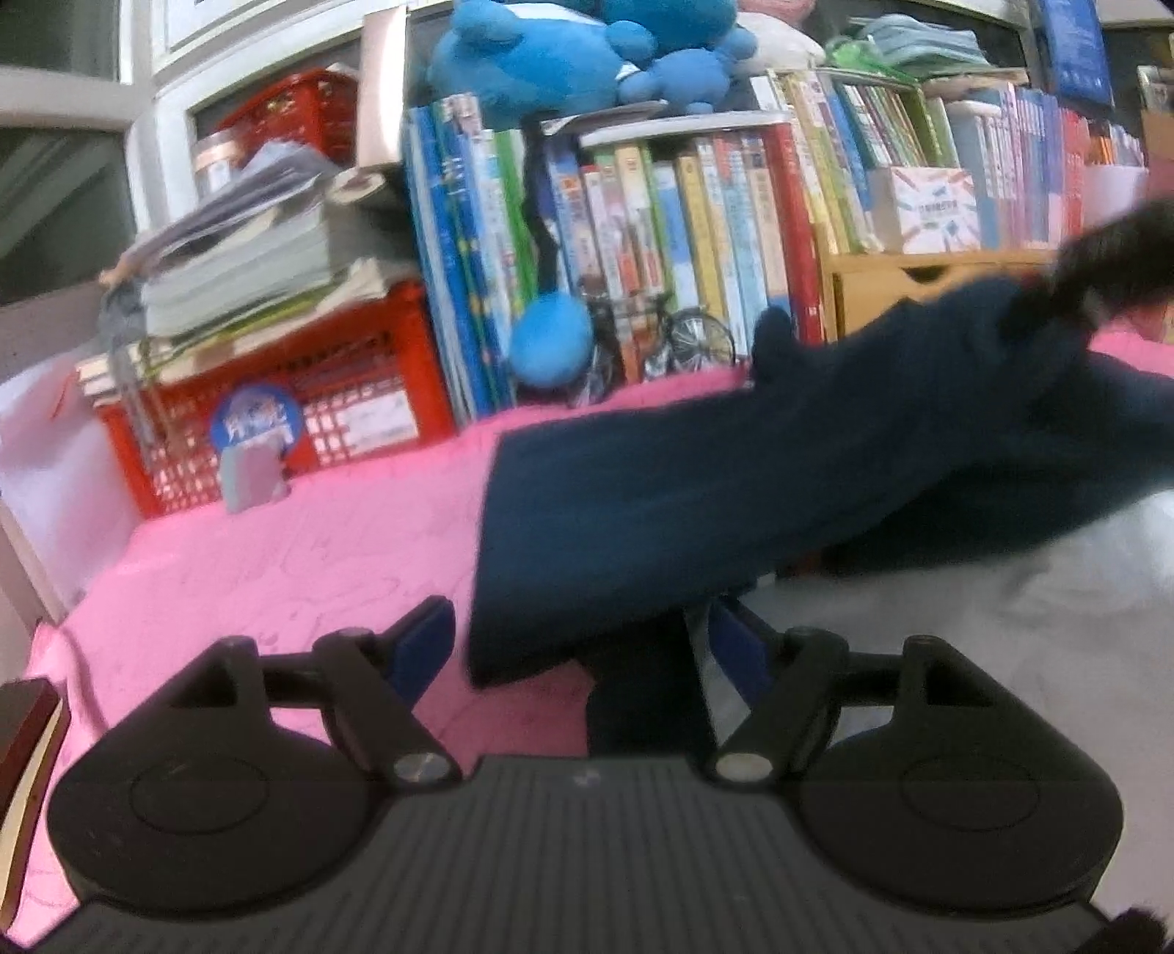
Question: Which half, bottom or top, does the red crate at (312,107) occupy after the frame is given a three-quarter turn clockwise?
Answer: bottom

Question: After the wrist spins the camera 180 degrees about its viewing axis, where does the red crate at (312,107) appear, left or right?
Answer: right

